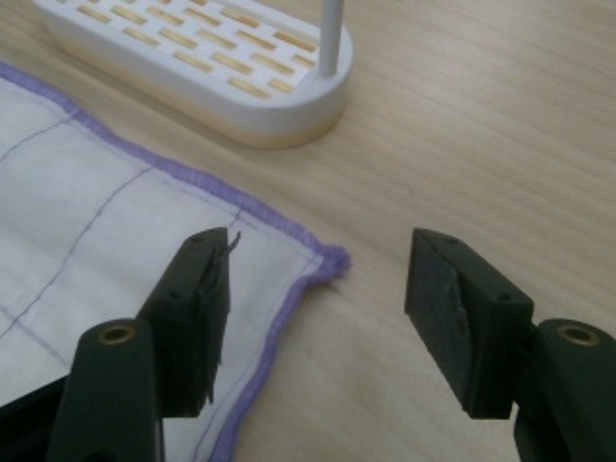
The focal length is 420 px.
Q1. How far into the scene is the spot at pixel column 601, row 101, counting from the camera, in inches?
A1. 7.9 inches

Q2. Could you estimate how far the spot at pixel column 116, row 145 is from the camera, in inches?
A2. 7.1 inches

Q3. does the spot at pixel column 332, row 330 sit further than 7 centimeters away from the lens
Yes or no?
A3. Yes

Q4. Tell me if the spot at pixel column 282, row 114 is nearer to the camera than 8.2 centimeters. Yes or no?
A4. No

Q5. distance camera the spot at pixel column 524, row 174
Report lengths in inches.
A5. 7.1 inches

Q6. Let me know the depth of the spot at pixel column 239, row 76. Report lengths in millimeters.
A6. 183 millimeters

